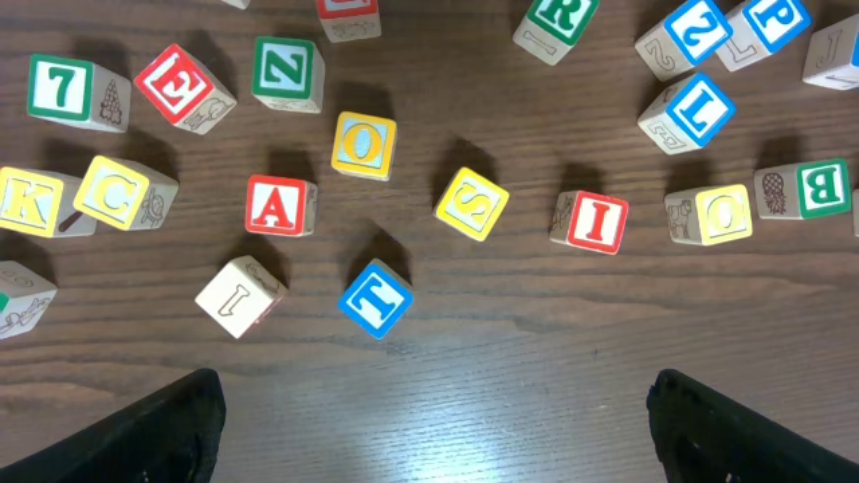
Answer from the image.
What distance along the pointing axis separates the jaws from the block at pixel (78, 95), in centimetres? 15.1
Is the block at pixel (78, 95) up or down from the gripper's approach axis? up
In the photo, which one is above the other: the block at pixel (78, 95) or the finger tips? the block at pixel (78, 95)
